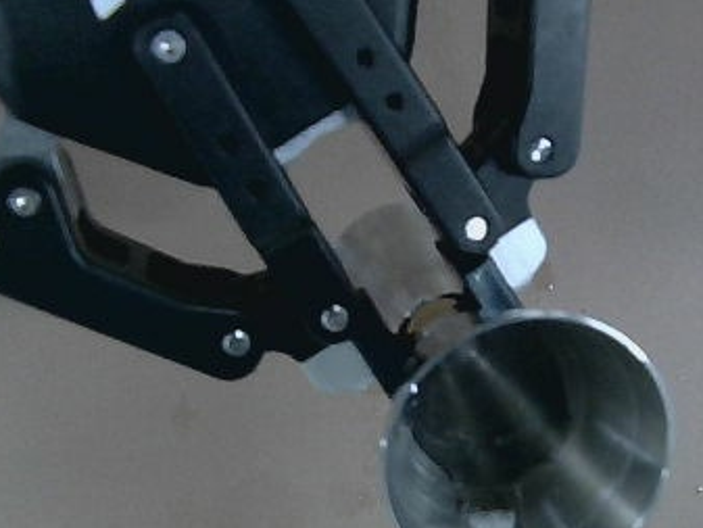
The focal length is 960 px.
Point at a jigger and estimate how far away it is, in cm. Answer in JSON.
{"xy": [528, 435], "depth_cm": 17.8}
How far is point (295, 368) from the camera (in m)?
0.396
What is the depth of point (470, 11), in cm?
39.4
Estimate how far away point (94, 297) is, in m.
0.171
